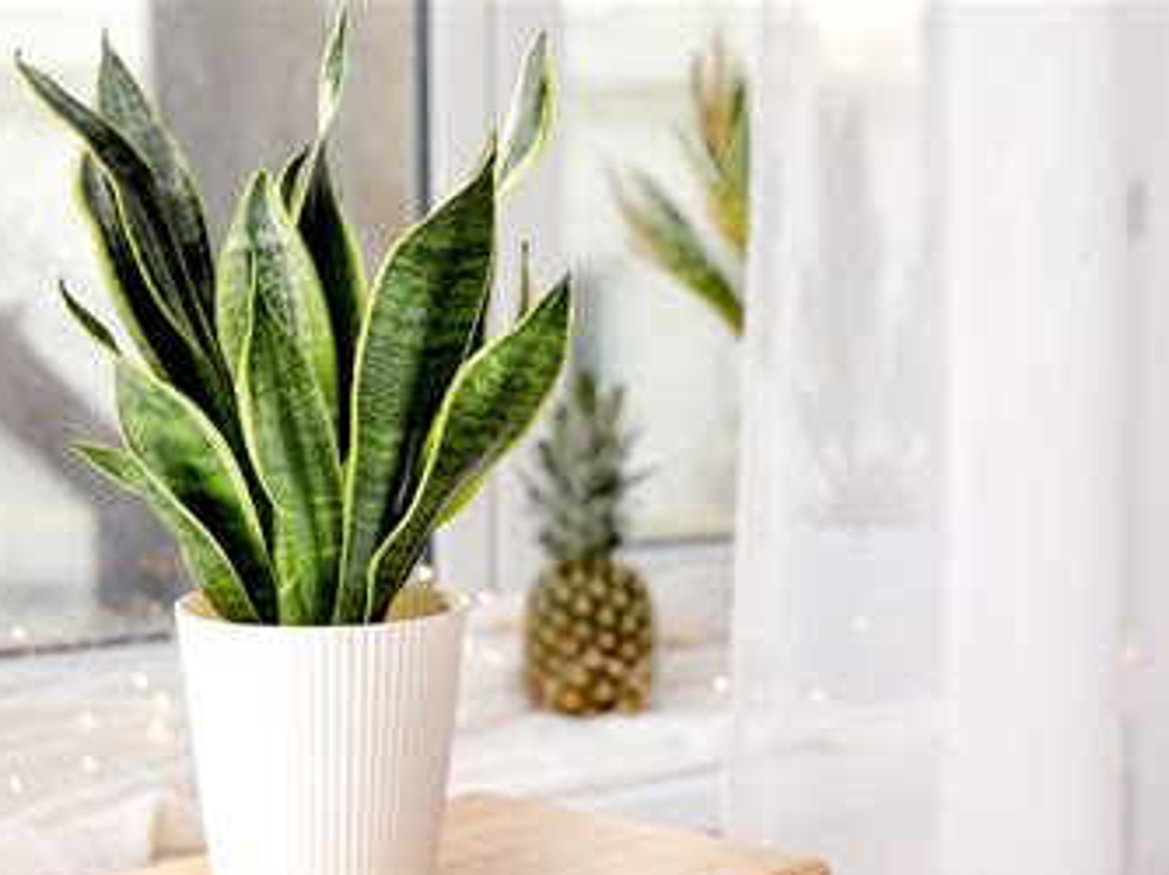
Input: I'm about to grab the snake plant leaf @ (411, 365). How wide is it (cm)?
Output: Best guess: 5.3cm.
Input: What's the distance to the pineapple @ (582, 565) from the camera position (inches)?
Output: 107.9in.
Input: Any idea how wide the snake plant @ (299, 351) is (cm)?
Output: I'd estimate 30.0cm.
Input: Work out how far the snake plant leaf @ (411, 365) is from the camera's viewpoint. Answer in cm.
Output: Maybe 180.1cm.
